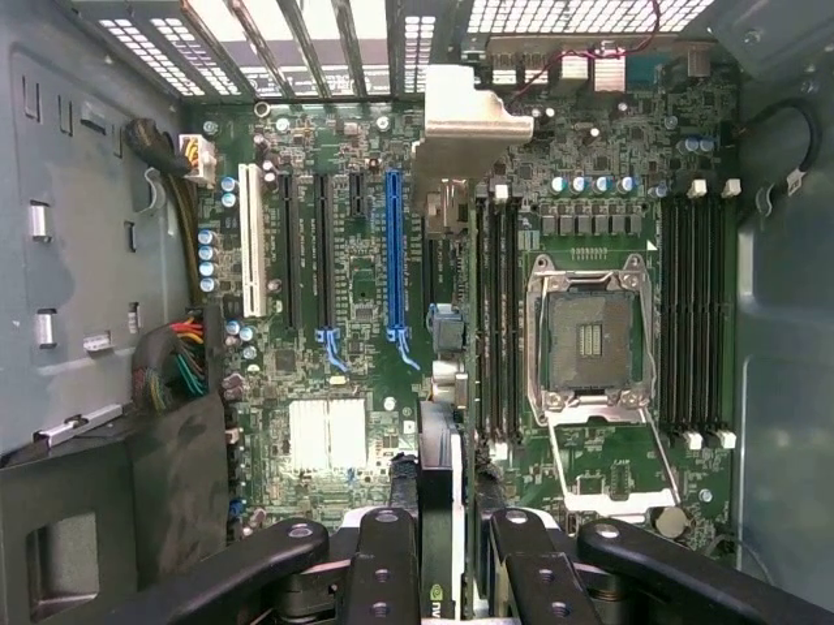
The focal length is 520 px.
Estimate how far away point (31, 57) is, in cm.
18.0
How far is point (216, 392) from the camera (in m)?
0.277
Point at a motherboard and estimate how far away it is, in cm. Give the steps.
Location: (331, 276)
Opposite edges: (223, 306), (731, 306)
Apparent span = 731 - 223 = 508 px
True span ~ 30.4 cm
Depth = focal length * true span / apparent span = 520 * 30.4 / 508 = 31.1 cm
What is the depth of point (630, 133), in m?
0.302
